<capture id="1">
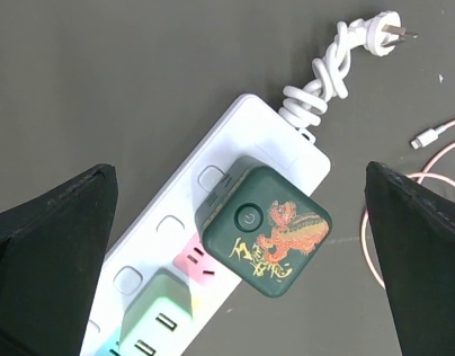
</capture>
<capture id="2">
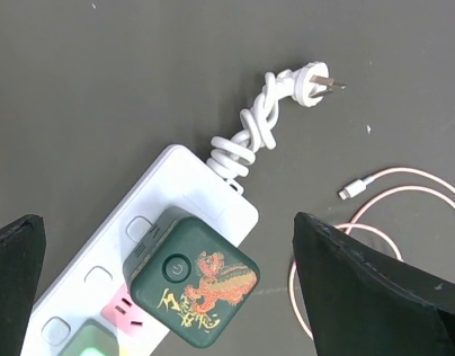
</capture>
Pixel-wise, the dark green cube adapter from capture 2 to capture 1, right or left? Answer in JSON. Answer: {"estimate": "right"}
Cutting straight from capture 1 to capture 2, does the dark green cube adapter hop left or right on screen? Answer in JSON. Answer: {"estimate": "left"}
